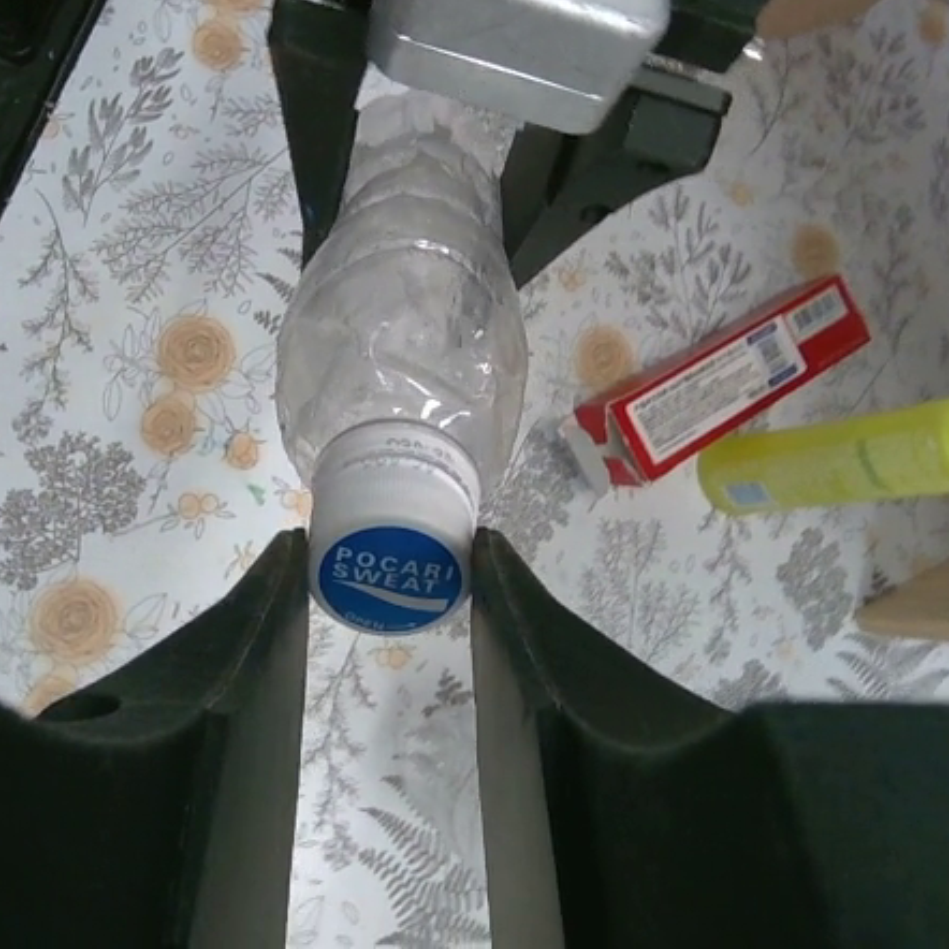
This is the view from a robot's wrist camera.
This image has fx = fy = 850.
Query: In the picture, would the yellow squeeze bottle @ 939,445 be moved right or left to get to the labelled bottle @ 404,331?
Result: left
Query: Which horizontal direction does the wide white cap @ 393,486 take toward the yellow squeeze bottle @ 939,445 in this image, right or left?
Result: right
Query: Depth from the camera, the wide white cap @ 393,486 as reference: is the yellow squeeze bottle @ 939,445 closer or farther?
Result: farther
